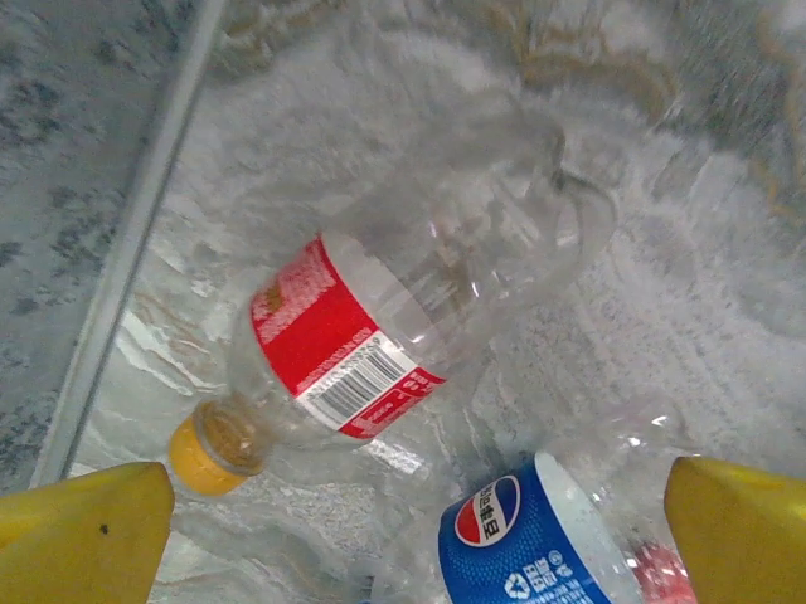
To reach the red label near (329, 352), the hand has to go left.
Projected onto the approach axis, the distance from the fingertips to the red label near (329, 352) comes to 0.043 m.
